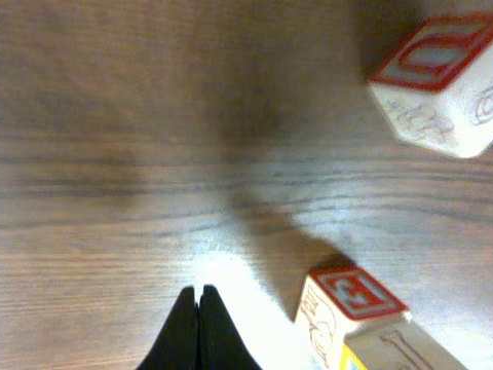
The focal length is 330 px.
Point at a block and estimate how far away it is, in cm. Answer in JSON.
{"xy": [348, 304], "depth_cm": 13.2}
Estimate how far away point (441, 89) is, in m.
0.093
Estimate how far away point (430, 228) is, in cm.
16.1
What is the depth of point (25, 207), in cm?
9.9
